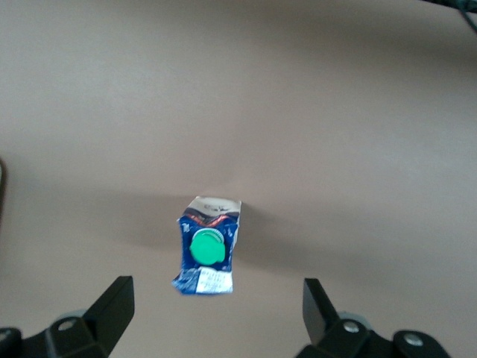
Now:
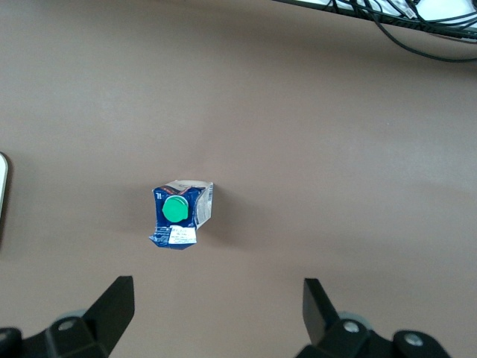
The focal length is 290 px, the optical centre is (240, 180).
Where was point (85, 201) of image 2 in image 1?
[92, 213]
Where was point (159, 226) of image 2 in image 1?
[185, 268]
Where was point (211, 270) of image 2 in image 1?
[233, 294]
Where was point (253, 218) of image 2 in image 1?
[283, 238]
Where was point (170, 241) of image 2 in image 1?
[198, 288]
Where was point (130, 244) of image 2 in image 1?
[143, 262]
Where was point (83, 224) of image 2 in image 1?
[90, 238]
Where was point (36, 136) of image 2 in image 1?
[35, 136]
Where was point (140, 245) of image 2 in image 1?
[154, 264]
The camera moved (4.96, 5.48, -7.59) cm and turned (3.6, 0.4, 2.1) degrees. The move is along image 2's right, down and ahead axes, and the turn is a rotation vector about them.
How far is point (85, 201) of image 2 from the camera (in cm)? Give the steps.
In image 1: (92, 213)
Lens distortion: small
Without the rotation = (92, 213) rotated by (-3.6, -0.4, -2.1) degrees = (90, 237)
Parallax in y = 237 − 201 = 36 px
Pixels from centre = 237 − 180 = 57 px
Depth = (focal length × move down − pixels from centre × move ahead) / parallax = (290 × 5.48 − 57 × (-7.59)) / 36 = (1589.2 − (-432.63)) / 36 = 2021.83 / 36 = 56.2 cm
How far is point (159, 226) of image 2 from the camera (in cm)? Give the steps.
In image 1: (185, 268)
Lens distortion: small
Without the rotation = (185, 268) rotated by (-3.6, -0.4, -2.1) degrees = (185, 291)
Parallax in y = 291 − 226 = 65 px
Pixels from centre = 291 − 180 = 111 px
Depth = (focal length × move down − pixels from centre × move ahead) / parallax = (290 × 5.48 − 111 × (-7.59)) / 65 = (1589.2 − (-842.49)) / 65 = 2431.69 / 65 = 37.4 cm
